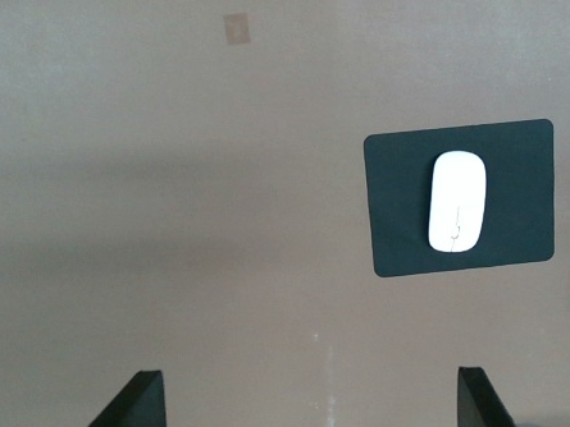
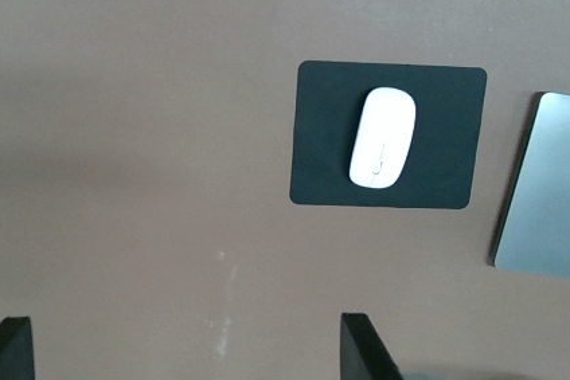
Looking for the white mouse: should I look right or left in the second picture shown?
right
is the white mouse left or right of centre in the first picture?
right
